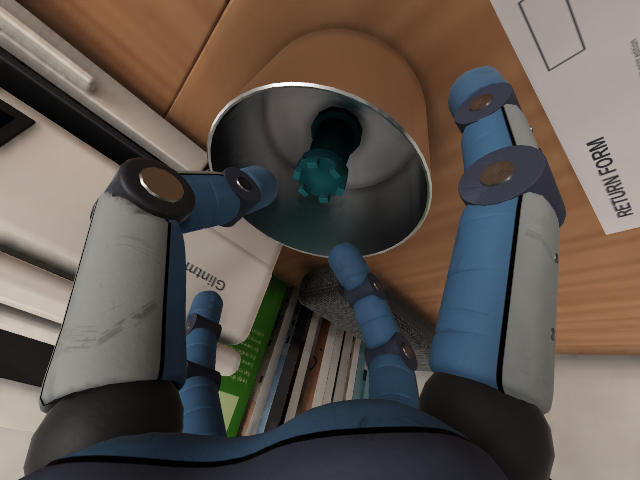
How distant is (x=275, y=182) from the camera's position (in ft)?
0.391

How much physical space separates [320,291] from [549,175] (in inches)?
11.17

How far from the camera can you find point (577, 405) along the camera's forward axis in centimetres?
36.2

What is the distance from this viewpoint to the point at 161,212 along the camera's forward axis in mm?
63

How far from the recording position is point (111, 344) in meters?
0.042

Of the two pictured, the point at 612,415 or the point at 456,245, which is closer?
the point at 456,245

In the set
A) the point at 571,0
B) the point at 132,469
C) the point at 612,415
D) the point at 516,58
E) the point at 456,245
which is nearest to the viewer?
the point at 132,469

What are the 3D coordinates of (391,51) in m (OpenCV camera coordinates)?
(0.038, -0.100, 0.144)

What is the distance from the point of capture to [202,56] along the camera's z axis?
176 mm

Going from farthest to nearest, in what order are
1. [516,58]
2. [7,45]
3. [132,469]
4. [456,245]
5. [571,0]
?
1. [7,45]
2. [516,58]
3. [571,0]
4. [456,245]
5. [132,469]

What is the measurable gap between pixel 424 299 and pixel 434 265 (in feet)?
0.284

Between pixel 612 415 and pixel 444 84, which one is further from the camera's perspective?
pixel 612 415

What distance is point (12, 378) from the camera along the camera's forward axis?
0.337 m

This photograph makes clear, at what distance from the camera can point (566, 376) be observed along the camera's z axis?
384mm

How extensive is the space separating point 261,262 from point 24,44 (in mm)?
207

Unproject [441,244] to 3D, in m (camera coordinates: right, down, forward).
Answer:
(0.119, 0.004, 0.267)

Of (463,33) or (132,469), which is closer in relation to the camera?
(132,469)

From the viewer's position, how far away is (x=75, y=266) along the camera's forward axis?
16.3 centimetres

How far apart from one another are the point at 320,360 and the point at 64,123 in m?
0.396

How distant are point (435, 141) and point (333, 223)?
9.2cm

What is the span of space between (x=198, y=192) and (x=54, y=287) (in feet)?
0.457

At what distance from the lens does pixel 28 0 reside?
174 millimetres

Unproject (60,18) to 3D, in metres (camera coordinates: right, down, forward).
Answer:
(-0.170, -0.145, 0.178)
